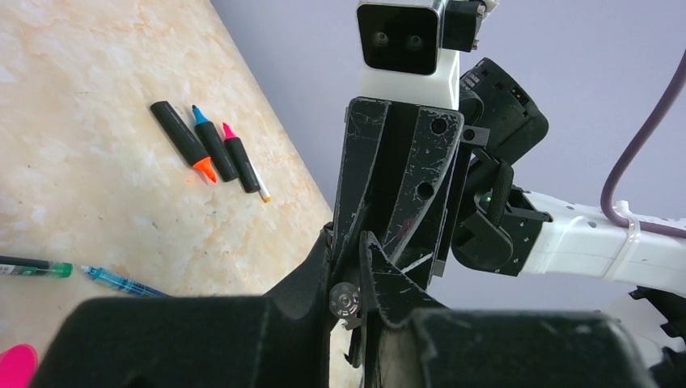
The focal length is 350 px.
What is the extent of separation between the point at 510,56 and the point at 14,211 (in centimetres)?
66.2

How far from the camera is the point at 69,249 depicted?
231 millimetres

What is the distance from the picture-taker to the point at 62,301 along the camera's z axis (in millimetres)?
214

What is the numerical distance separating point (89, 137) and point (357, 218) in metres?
0.254

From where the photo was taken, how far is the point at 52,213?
232 mm

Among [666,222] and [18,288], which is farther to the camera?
[666,222]

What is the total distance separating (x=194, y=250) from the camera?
1.068ft

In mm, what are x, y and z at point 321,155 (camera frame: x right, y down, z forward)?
(-55, -78, 711)

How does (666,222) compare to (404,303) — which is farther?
(666,222)

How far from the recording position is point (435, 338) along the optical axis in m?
0.033

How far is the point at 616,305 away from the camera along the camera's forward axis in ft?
1.193

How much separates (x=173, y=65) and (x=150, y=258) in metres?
0.267

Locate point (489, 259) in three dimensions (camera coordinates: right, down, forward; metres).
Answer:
(0.111, 0.052, 0.273)

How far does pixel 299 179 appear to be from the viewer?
1.993 ft

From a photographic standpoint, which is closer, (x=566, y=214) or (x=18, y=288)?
(x=18, y=288)

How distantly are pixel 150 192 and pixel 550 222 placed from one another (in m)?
0.340

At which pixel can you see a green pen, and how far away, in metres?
[32, 267], 0.201 metres

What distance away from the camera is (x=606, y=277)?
0.297 meters
